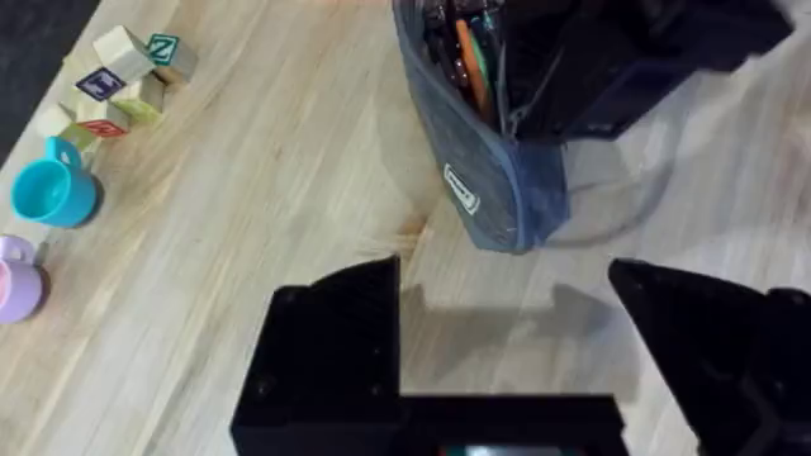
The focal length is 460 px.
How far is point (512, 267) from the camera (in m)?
0.353
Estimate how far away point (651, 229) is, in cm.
34.6
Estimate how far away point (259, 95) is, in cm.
42.2
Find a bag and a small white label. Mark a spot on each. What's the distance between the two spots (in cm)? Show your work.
Bag: at (502, 172), depth ~ 28.6 cm
Small white label: at (469, 198), depth ~ 32.6 cm
Offset across the image ~ 1.9 cm
Depth offset = 32.6 - 28.6 = 4.0 cm
Distance = sqrt(offset across the image**2 + depth offset**2) = sqrt(1.9**2 + 4.0**2) = 4.4 cm
